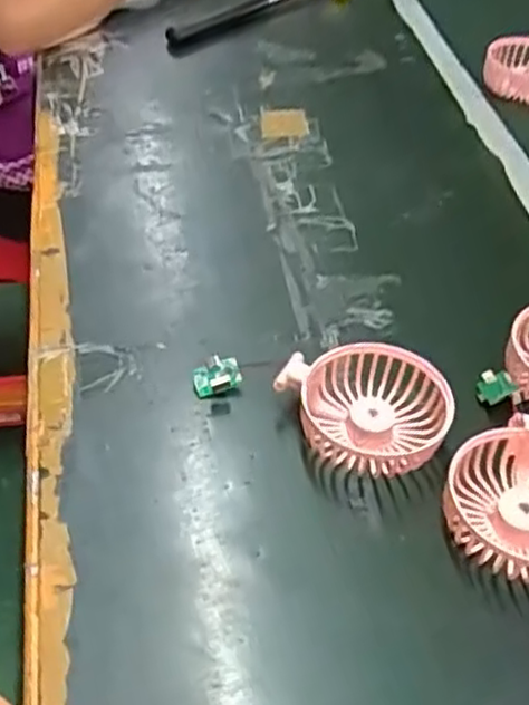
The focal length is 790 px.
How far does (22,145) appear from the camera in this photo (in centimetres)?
90.0

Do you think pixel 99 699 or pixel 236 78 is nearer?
pixel 99 699

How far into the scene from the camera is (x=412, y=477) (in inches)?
18.59

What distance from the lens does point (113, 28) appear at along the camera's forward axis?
845 mm

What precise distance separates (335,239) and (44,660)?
0.386m

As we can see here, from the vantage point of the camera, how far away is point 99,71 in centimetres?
79.6

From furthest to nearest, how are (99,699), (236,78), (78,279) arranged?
(236,78) > (78,279) > (99,699)

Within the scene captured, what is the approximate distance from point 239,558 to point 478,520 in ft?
0.450

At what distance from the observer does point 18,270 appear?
103.7cm

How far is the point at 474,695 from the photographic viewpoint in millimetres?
383

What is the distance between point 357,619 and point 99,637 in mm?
135

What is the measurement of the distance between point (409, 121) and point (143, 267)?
0.974 ft

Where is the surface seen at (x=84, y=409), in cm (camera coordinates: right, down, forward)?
(-11.6, 3.7, 49.5)

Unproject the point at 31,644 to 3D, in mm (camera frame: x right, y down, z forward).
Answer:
(-120, 150, 383)

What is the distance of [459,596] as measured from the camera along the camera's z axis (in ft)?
1.384

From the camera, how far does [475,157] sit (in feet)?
2.303

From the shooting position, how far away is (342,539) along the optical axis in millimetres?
445

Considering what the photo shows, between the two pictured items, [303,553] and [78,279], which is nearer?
[303,553]

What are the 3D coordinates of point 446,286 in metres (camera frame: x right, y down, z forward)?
(0.139, -0.049, 0.625)

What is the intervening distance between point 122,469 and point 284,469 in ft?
0.324

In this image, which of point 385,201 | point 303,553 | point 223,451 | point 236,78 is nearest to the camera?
point 303,553

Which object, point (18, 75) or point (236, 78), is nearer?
point (236, 78)

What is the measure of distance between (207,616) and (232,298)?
25.1cm
